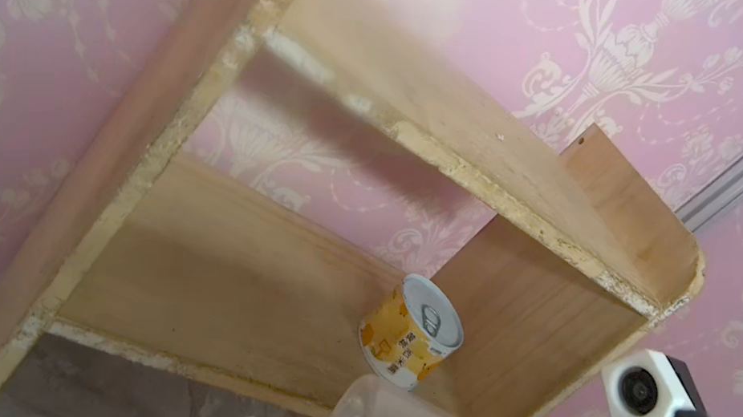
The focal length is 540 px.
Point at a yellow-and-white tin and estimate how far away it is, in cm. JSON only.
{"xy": [411, 334], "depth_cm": 46.1}
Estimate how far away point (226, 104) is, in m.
0.500
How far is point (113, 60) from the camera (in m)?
0.449
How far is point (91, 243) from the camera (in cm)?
28.8
